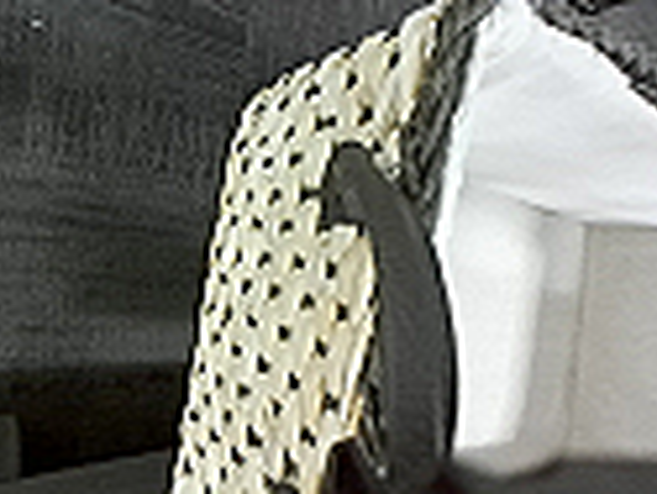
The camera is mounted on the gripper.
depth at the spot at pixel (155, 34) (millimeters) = 551
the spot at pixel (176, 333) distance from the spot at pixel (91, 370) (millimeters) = 111
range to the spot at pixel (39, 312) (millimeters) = 494
